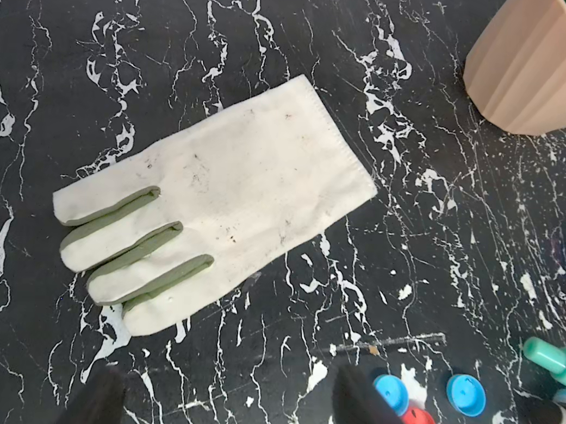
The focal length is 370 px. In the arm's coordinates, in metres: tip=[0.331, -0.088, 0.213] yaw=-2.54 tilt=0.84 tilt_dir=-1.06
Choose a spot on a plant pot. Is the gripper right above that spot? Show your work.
Plant pot: pixel (546, 80)
Where the gripper would land: (208, 347)
Offset right in the image ~ 0.260 m
Offset up in the image ~ 0.182 m
Image right, in the arm's axes = (cos(yaw), sin(yaw)) = (cos(-2.54), sin(-2.54)) = (-0.824, -0.566)
Image up, in the arm's axes = (-sin(yaw), cos(yaw)) = (0.566, -0.824)
Move = offset right * image right + offset up * image up = 0.260 * (-0.824, -0.566) + 0.182 * (0.566, -0.824) = (-0.111, -0.297) m
Goal = tip + move = (0.331, -0.088) + (-0.111, -0.297) = (0.220, -0.385) m
Distance to move = sqrt((-0.111)**2 + (-0.297)**2) = 0.317 m
Lined up (within 0.02 m)? 0.317 >= 0.02, so no
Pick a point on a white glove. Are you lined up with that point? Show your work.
White glove: pixel (238, 188)
Where the gripper would land: (208, 347)
Offset right in the image ~ 0.023 m
Offset up in the image ~ 0.119 m
Image right, in the arm's axes = (cos(yaw), sin(yaw)) = (cos(-2.54), sin(-2.54)) = (-0.824, -0.566)
Image up, in the arm's axes = (-sin(yaw), cos(yaw)) = (0.566, -0.824)
Move = offset right * image right + offset up * image up = 0.023 * (-0.824, -0.566) + 0.119 * (0.566, -0.824) = (0.048, -0.111) m
Goal = tip + move = (0.331, -0.088) + (0.048, -0.111) = (0.379, -0.199) m
Distance to move = sqrt(0.048**2 + (-0.111)**2) = 0.121 m
Lined up (within 0.02 m)? 0.121 >= 0.02, so no
